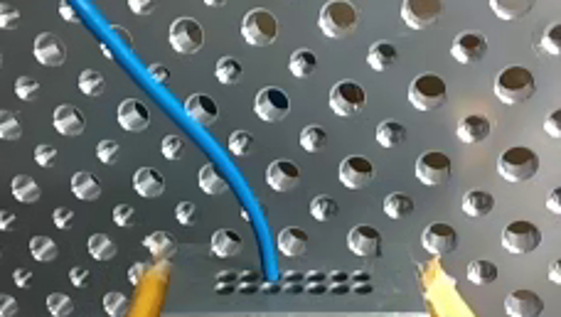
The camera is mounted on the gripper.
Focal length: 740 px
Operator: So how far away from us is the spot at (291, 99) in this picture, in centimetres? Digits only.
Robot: 19.2
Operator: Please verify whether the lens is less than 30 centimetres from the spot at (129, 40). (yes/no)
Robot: Yes.
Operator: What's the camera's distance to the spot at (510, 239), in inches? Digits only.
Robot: 7.6
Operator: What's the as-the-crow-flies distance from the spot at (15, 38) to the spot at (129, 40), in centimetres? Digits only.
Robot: 3.2
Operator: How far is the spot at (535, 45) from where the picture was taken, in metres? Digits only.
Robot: 0.173
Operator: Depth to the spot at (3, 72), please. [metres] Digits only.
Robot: 0.210
